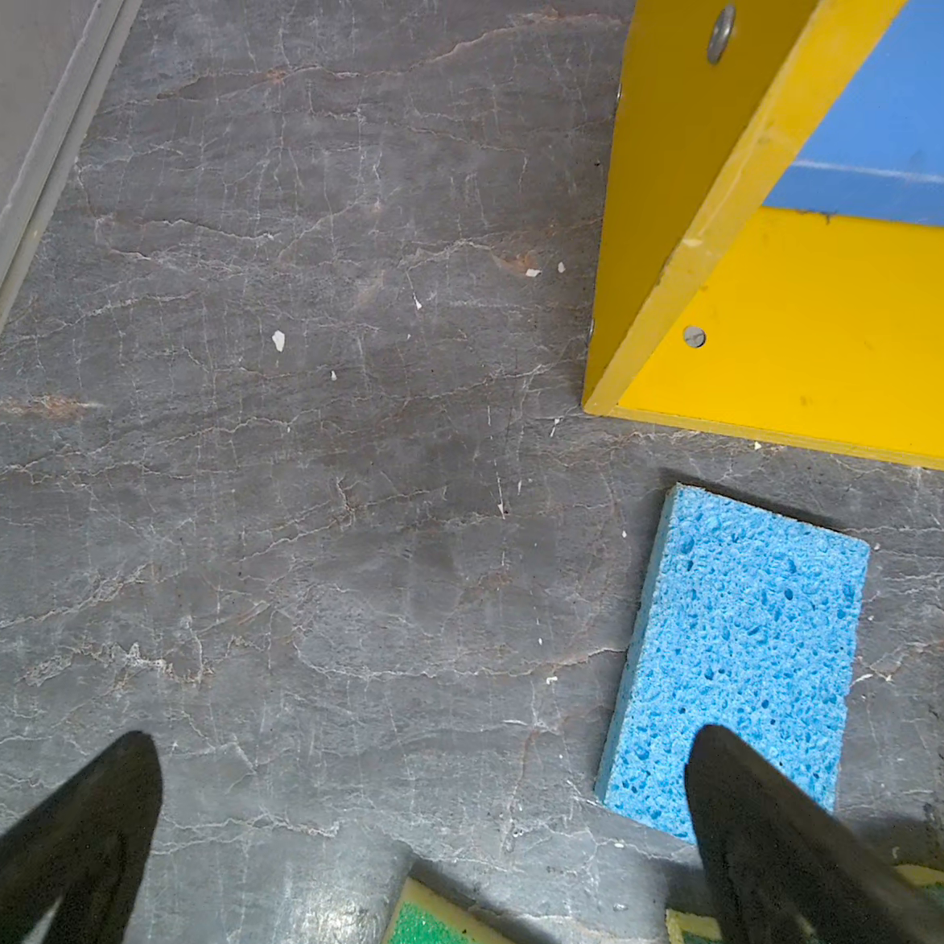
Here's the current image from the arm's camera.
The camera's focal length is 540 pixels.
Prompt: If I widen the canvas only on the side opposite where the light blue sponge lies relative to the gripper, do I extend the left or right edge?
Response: Left

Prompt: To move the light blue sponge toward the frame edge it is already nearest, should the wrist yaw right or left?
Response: Left

